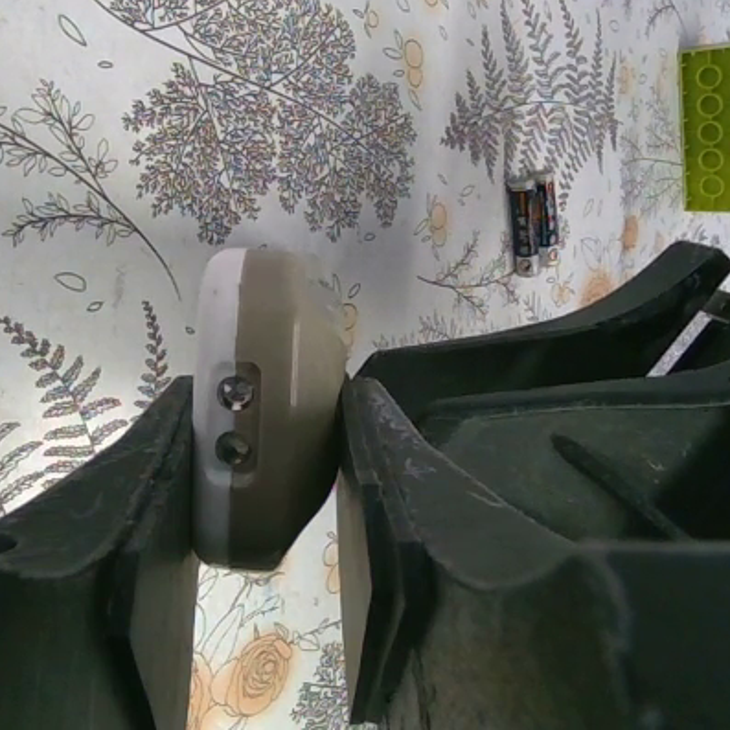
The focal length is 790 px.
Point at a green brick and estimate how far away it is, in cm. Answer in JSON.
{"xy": [712, 78], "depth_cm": 45.0}
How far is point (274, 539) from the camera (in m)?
0.113
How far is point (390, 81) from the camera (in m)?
0.271
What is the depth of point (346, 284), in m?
0.264
